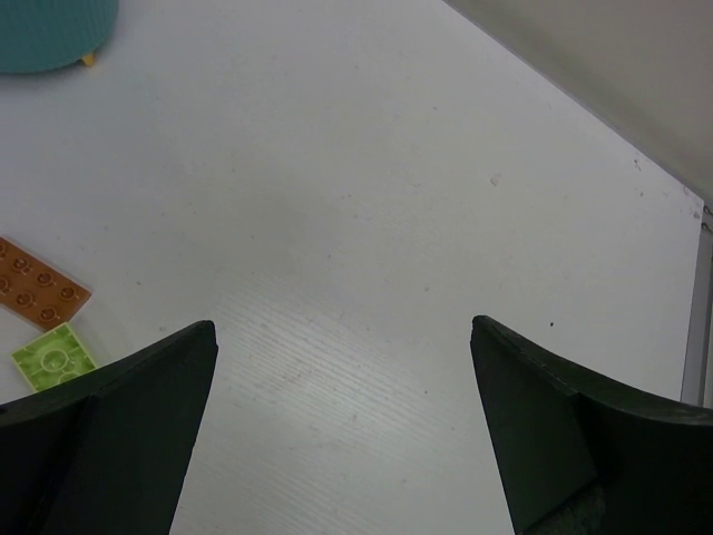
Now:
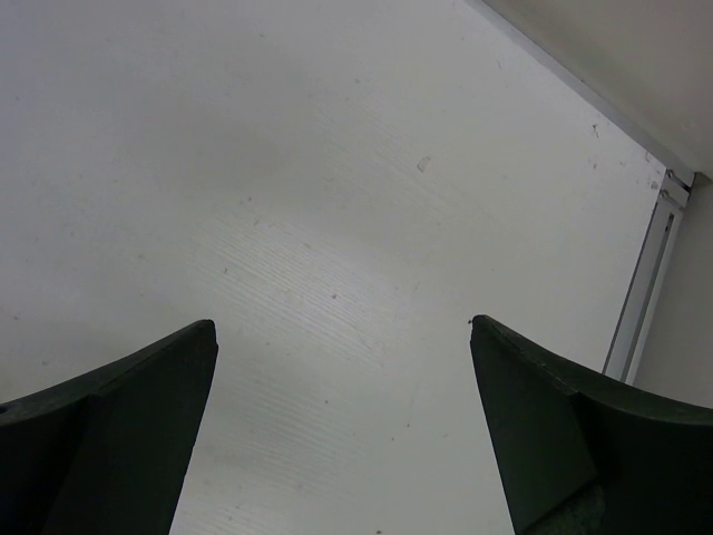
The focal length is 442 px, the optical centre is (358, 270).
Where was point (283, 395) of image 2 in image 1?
[383, 381]
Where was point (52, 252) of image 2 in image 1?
[174, 225]
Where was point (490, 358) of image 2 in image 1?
on the gripper
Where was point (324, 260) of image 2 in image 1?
[416, 254]
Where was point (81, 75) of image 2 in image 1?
[209, 82]
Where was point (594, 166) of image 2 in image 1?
[641, 194]
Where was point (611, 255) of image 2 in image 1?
[669, 274]
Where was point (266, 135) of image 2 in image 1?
[362, 143]
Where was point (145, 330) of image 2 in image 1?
[254, 305]
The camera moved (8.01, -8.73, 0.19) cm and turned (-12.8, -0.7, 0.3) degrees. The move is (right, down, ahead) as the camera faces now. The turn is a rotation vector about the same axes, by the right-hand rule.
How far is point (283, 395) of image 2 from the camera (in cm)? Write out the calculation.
Same point in image 1: (383, 381)
Lens distortion: small
Without the rotation = (383, 381) rotated by (12.8, 0.7, -0.3) degrees = (388, 280)
Disparity in y = 280 - 395 = -115 px
Pixels from centre = 280 - 270 = 10 px
Depth = (focal length · move down - pixels from centre · move ahead) / disparity = (442 · (-8.73) - 10 · 0.19) / (-115) = (-3858.66 - 1.9) / (-115) = -3860.56 / (-115) = 33.6 cm
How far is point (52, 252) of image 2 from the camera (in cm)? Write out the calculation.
Same point in image 1: (174, 225)
Lens distortion: small
Without the rotation = (174, 225) rotated by (12.8, 0.7, -0.3) degrees = (171, 123)
Disparity in y = 123 - 252 = -129 px
Pixels from centre = 123 - 270 = -147 px
Depth = (focal length · move down - pixels from centre · move ahead) / disparity = (442 · (-8.73) - (-147) · 0.19) / (-129) = (-3858.66 - (-27.93)) / (-129) = -3830.73 / (-129) = 29.7 cm
